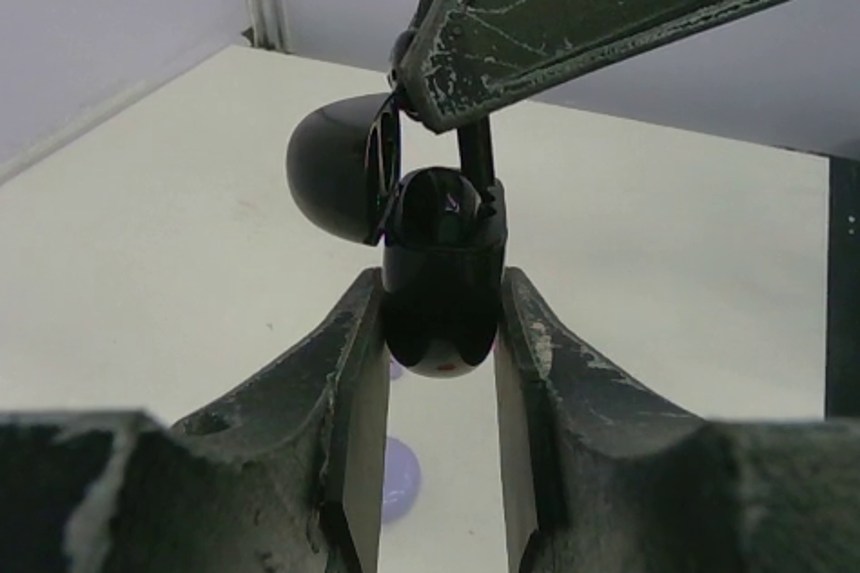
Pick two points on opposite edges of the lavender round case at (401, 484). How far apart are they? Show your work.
True span ≈ 3.9 cm
Edges: (399, 516), (404, 442)
Span in the image = √((404 − 399)² + (516 − 442)²) = 74 px
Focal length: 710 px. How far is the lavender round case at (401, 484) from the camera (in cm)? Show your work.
Distance from the camera = focal length × true span / span in the image = 710 × 3.9 / 74 = 37.4 cm
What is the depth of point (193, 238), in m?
0.581
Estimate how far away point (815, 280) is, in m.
0.532
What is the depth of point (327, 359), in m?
0.095
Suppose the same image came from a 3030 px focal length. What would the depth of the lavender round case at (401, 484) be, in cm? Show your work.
Distance from the camera = focal length × true span / span in the image = 3030 × 3.9 / 74 = 159.7 cm
